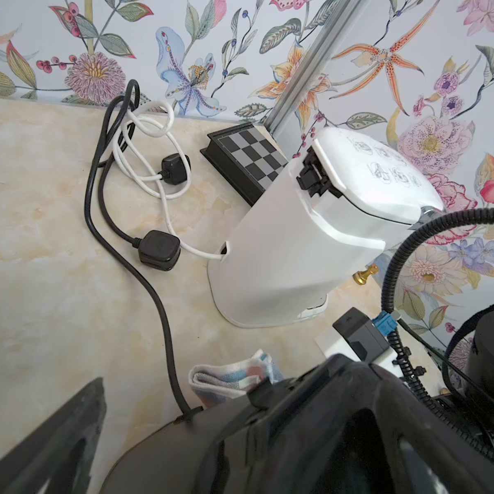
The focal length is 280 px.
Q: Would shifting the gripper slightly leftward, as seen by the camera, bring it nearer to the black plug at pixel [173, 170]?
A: yes
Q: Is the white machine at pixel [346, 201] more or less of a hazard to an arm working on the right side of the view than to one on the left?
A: more
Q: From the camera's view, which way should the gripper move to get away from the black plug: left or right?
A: right
